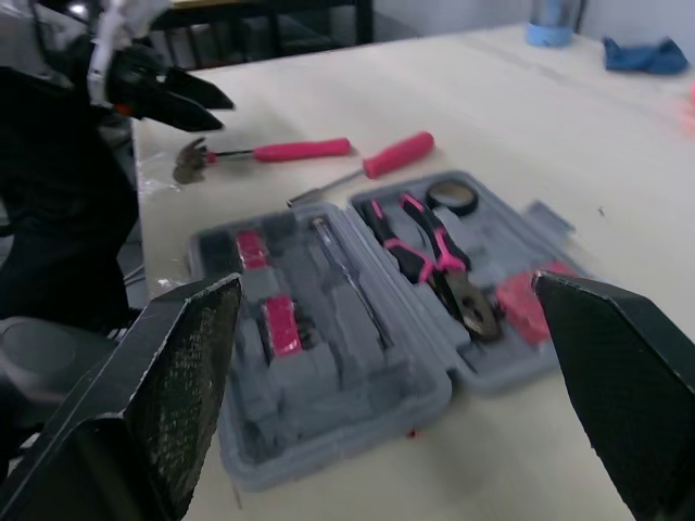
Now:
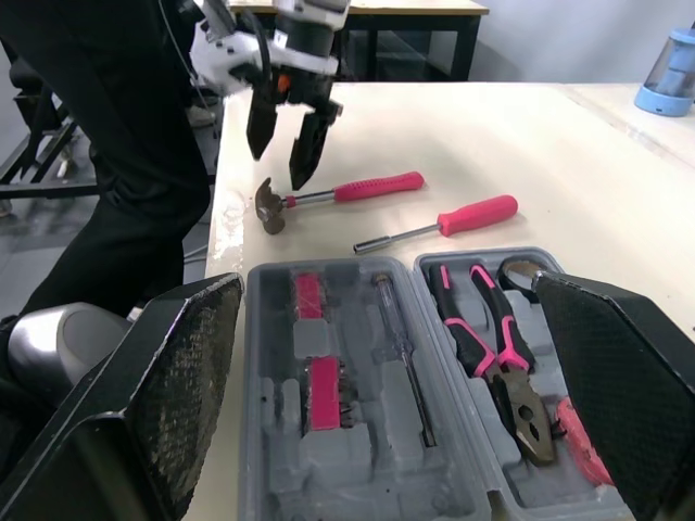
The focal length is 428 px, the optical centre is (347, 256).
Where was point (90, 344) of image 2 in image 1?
[37, 353]
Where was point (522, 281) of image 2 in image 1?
[449, 201]
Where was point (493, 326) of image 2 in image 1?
[428, 241]
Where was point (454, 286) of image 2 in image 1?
[387, 215]
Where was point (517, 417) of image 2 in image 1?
[462, 307]
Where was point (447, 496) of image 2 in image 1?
[413, 386]
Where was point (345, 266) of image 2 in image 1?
[281, 218]
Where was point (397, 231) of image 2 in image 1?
[326, 182]
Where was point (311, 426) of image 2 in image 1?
[274, 354]
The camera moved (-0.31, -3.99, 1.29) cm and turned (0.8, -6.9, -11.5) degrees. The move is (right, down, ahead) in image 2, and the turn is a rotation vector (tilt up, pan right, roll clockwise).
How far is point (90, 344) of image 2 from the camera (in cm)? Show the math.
Same point in image 1: (37, 353)
Lens distortion: small
With the camera's turn undone = (37, 353) rotated by (-0.8, 6.9, 11.5) degrees = (97, 297)
Disparity in y = 297 - 344 = -47 px
Pixels from centre = 297 - 256 = 41 px
Depth = (focal length * move down - pixels from centre * move ahead) / disparity = (428 * (-3.99) - 41 * 1.29) / (-47) = (-1707.72 - 52.89) / (-47) = -1760.61 / (-47) = 37.5 cm
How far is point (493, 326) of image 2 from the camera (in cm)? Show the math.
Same point in image 1: (428, 241)
Lens distortion: small
With the camera's turn undone = (428, 241) rotated by (-0.8, 6.9, 11.5) degrees = (483, 269)
Disparity in y = 269 - 326 = -57 px
Pixels from centre = 269 - 256 = 13 px
Depth = (focal length * move down - pixels from centre * move ahead) / disparity = (428 * (-3.99) - 13 * 1.29) / (-57) = (-1707.72 - 16.77) / (-57) = -1724.49 / (-57) = 30.3 cm
